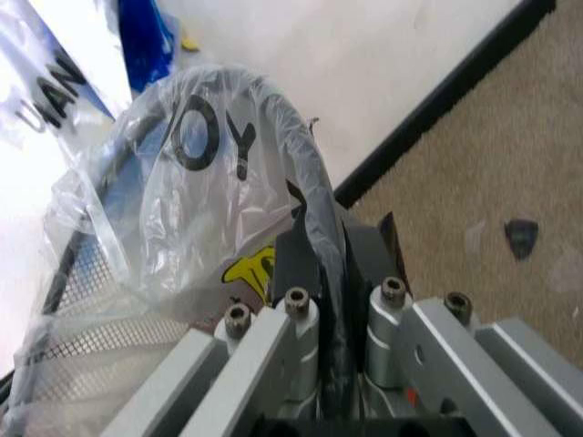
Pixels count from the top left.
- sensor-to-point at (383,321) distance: 3.3 inches
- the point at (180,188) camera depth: 7.0 inches
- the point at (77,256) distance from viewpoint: 7.8 inches
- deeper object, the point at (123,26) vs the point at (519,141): the point at (519,141)
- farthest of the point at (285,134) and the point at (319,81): the point at (319,81)
